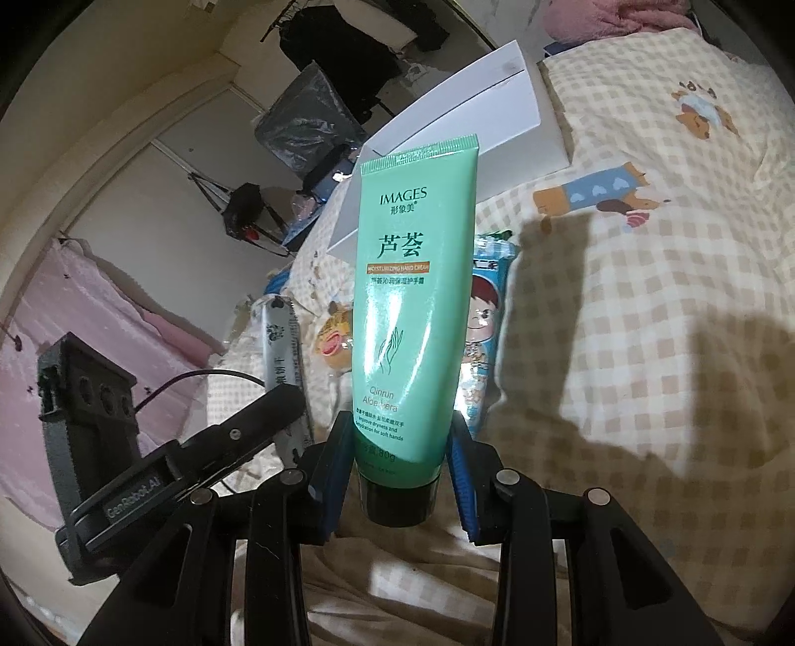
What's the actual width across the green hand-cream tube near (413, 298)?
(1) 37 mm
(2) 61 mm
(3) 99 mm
(1)
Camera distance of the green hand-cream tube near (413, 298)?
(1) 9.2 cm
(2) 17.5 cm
(1)
